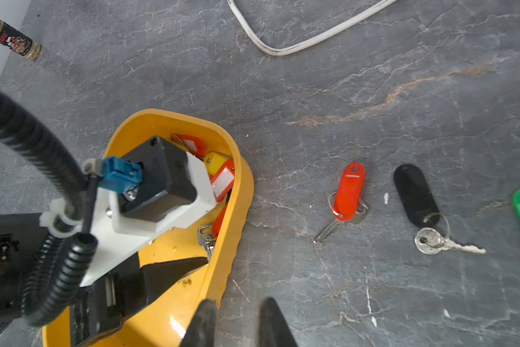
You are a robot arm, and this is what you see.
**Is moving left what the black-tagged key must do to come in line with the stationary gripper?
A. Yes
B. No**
A. Yes

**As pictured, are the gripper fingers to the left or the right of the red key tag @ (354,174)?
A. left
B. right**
A. left

